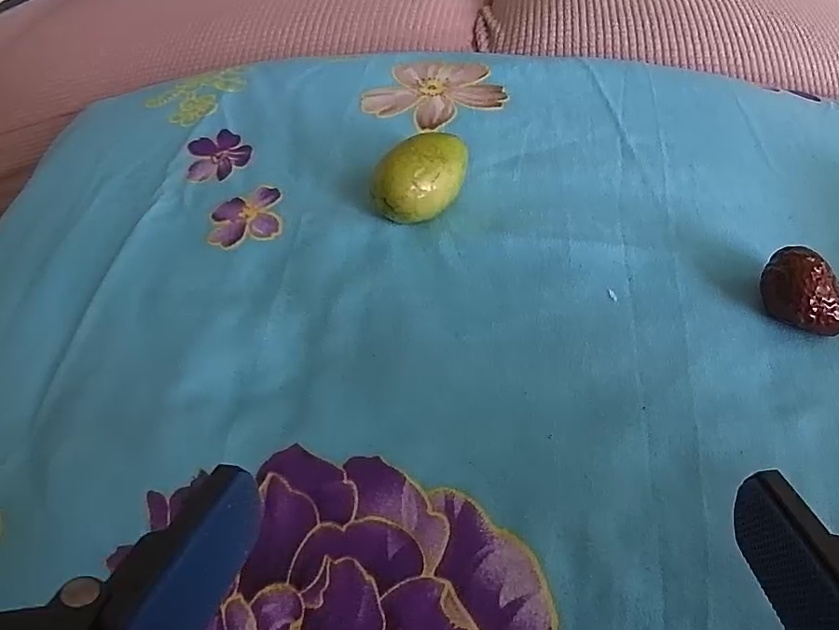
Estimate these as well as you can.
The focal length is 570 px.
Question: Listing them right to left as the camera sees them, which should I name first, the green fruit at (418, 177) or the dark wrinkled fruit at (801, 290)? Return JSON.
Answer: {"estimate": "the dark wrinkled fruit"}

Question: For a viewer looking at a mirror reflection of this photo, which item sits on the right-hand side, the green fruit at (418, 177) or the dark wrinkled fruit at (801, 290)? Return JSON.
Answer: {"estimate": "the green fruit"}

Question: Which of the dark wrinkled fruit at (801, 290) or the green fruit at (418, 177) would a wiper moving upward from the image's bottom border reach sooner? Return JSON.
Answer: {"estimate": "the dark wrinkled fruit"}

